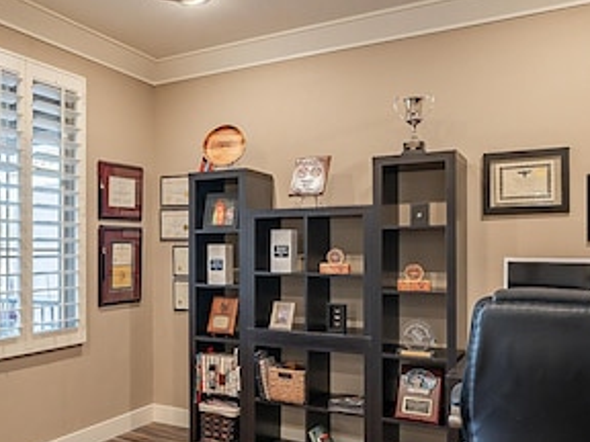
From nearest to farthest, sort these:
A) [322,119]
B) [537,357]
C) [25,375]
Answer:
[537,357] → [25,375] → [322,119]

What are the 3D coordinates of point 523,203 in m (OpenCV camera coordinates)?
(1.22, -0.09, 3.41)

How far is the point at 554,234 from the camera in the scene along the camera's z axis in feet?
11.0

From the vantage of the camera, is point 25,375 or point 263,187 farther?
point 263,187

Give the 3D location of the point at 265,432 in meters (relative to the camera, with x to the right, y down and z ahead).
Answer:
(-0.21, 1.39, 3.79)

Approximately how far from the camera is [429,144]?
3.67 m

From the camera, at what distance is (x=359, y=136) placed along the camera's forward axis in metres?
3.85

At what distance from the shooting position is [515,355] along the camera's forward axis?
214 cm

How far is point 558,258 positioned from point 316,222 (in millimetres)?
1357

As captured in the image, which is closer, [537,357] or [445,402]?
[537,357]

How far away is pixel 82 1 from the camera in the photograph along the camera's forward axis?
3395 millimetres

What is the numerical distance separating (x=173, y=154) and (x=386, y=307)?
6.58 ft

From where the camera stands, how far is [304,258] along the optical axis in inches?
148

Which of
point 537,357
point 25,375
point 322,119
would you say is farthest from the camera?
point 322,119

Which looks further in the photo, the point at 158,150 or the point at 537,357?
the point at 158,150

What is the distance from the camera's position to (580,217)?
3.32 m

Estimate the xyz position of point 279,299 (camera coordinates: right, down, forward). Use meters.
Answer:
(-0.12, 0.54, 3.95)

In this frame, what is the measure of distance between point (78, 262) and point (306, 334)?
154 cm

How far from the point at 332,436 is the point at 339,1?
2696 mm

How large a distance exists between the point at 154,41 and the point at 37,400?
252cm

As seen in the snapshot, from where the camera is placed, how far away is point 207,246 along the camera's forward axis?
4.07m

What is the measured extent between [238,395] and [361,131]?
1.87m

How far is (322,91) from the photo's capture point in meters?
3.96
